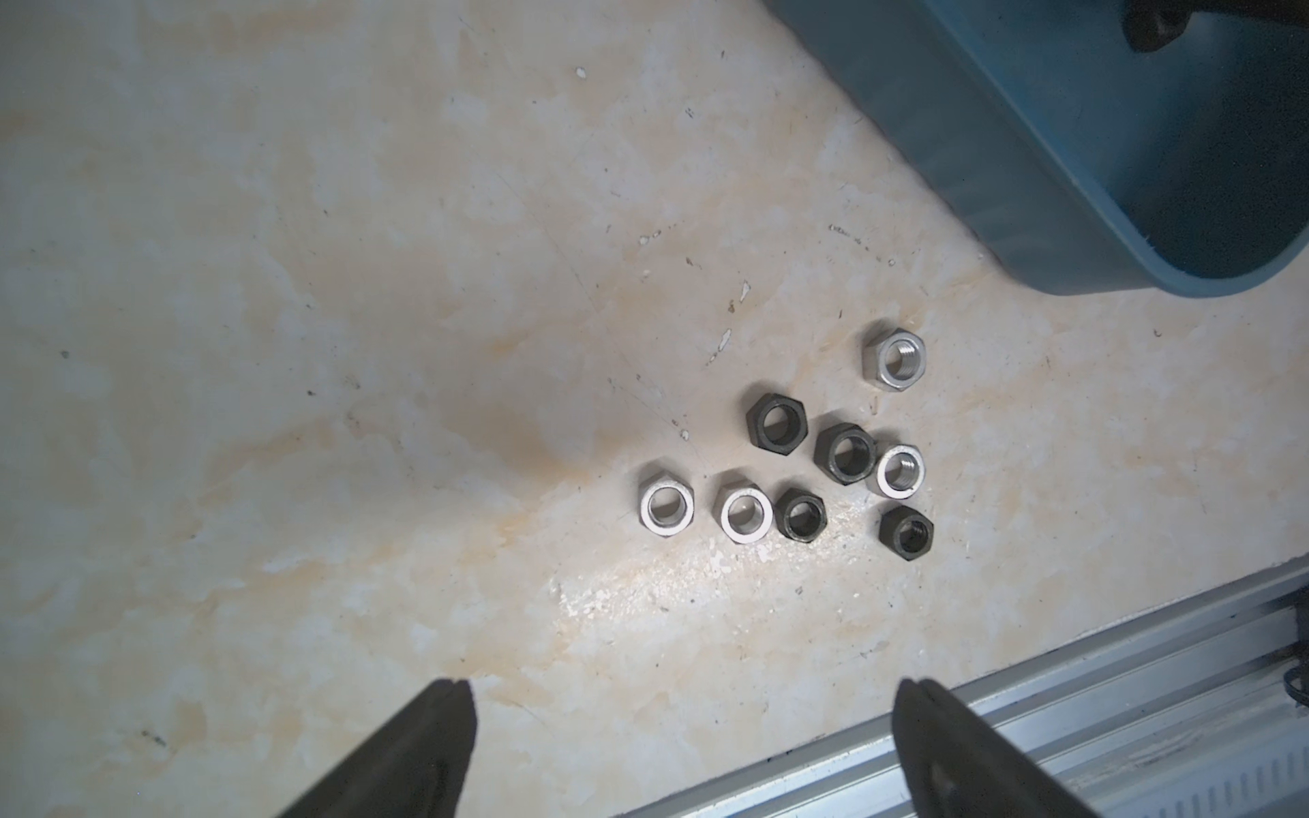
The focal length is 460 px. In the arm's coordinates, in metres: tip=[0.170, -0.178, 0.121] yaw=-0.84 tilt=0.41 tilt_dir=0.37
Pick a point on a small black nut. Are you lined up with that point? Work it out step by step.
Small black nut: at (798, 512)
Going straight down, the gripper lands at: (632, 530)
Offset right in the image: about 0.077 m
Offset up in the image: about 0.005 m
Image right, in the arm's axes = (cos(yaw), sin(yaw)) = (cos(-0.84), sin(-0.84)) = (0.667, -0.745)
Image up, in the arm's axes = (-sin(yaw), cos(yaw)) = (0.745, 0.667)
Move = offset right * image right + offset up * image up = 0.077 * (0.667, -0.745) + 0.005 * (0.745, 0.667) = (0.055, -0.054) m
New position = tip + move = (0.170, -0.178) + (0.055, -0.054) = (0.225, -0.232) m
Length of the move = sqrt(0.055^2 + (-0.054)^2) = 0.077 m
Lined up (within 0.02 m)? 0.077 >= 0.02, so no
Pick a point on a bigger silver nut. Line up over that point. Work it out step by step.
Bigger silver nut: at (897, 353)
Going straight down, the gripper lands at: (632, 530)
Offset right in the image: about 0.122 m
Offset up in the image: about 0.075 m
Image right, in the arm's axes = (cos(yaw), sin(yaw)) = (cos(-0.84), sin(-0.84)) = (0.667, -0.745)
Image up, in the arm's axes = (-sin(yaw), cos(yaw)) = (0.745, 0.667)
Move = offset right * image right + offset up * image up = 0.122 * (0.667, -0.745) + 0.075 * (0.745, 0.667) = (0.137, -0.041) m
New position = tip + move = (0.170, -0.178) + (0.137, -0.041) = (0.307, -0.219) m
Length of the move = sqrt(0.137^2 + (-0.041)^2) = 0.143 m
Lined up before the move (within 0.02 m)? 0.143 >= 0.02, so no
